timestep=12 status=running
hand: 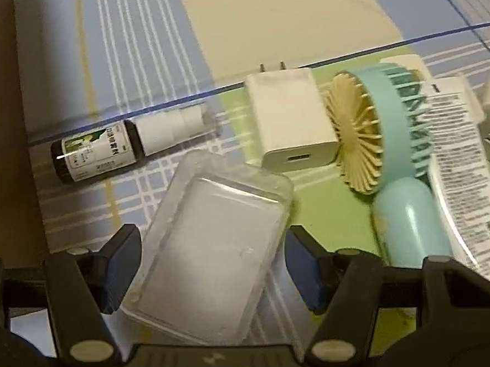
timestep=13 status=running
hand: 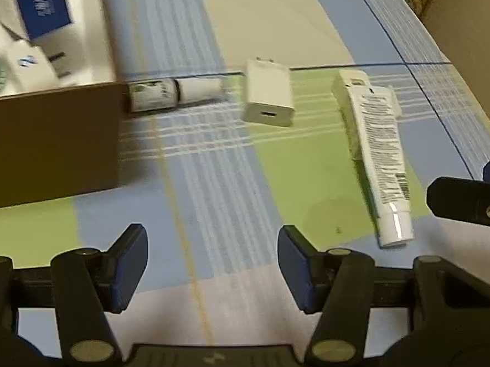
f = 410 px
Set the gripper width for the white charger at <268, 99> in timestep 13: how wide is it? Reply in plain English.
I'd say 4.2 centimeters.
